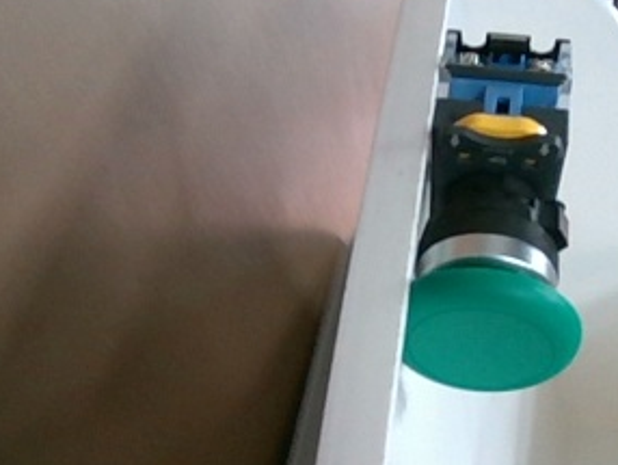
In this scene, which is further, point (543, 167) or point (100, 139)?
point (100, 139)

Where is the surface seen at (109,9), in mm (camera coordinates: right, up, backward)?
(-51, 58, -230)

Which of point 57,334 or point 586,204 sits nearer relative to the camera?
point 57,334

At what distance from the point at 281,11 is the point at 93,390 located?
161 mm

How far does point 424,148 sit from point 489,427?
7.37 inches

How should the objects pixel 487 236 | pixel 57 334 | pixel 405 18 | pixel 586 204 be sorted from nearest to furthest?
pixel 487 236 < pixel 405 18 < pixel 57 334 < pixel 586 204

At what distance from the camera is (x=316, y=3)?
34.4 cm

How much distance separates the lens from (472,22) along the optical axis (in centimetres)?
26.1

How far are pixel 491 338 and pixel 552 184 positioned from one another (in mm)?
34

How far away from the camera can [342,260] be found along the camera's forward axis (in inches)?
14.56

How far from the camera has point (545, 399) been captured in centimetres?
34.1

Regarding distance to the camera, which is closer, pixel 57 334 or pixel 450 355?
pixel 450 355

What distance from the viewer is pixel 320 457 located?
0.436 ft

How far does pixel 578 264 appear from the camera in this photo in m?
0.329

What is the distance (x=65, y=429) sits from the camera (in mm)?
213

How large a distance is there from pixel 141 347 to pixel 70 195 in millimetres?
50

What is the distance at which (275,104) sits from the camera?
0.312m

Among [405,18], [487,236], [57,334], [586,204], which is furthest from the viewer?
[586,204]

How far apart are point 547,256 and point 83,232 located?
0.121 m

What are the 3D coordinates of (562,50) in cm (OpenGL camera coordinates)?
(5.8, 4.1, -18.8)

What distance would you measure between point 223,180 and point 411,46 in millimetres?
111

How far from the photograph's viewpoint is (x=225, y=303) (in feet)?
0.928

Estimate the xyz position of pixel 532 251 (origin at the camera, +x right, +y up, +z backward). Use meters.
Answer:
(0.042, -0.004, -0.152)
